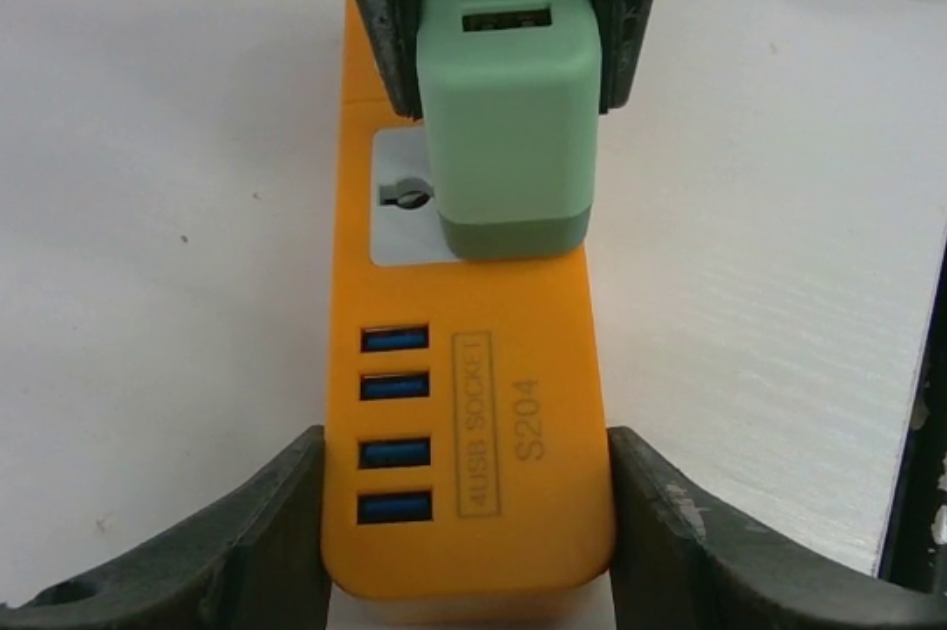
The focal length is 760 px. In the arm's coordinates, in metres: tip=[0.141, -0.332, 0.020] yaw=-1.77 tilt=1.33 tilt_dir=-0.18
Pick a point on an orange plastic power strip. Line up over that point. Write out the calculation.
Orange plastic power strip: at (501, 420)
Spot straight below the gripper: (474, 443)
Offset right in the picture ≈ 0.006 m
Offset up in the picture ≈ -0.004 m
Picture right, in the arm's axes = (cos(yaw), sin(yaw)) = (cos(-1.77), sin(-1.77)) = (-0.198, -0.980)
Picture up, in the arm's axes = (-sin(yaw), cos(yaw)) = (0.980, -0.198)
Move = offset right × picture right + offset up × picture up = 0.006 × (-0.198, -0.980) + (-0.004) × (0.980, -0.198) = (-0.005, -0.005) m
Goal = tip + move = (0.141, -0.332) + (-0.005, -0.005) = (0.136, -0.337) m
Length of the move = √((-0.005)² + (-0.005)²) = 0.007 m
Already lined up (within 0.02 m)? 0.007 < 0.02, so yes
